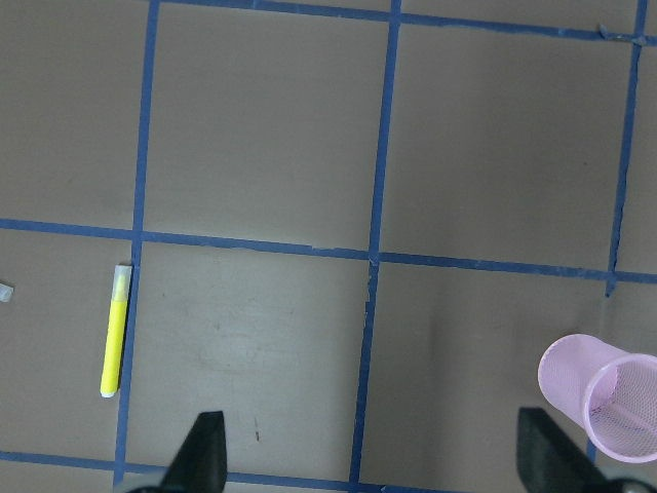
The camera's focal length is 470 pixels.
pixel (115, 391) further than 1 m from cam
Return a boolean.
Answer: false
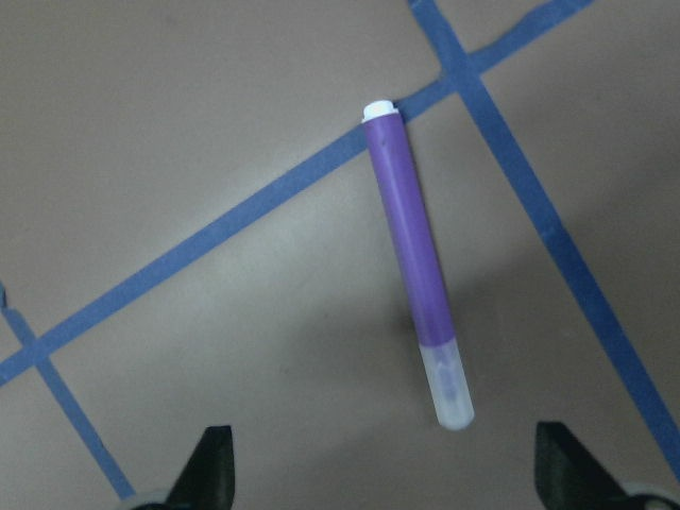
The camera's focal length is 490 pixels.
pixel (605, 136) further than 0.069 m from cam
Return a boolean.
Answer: true
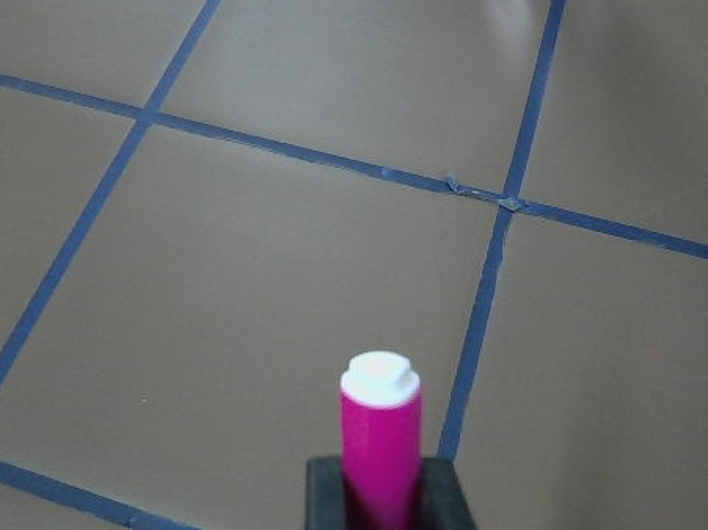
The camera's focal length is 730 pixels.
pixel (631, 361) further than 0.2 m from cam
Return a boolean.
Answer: true
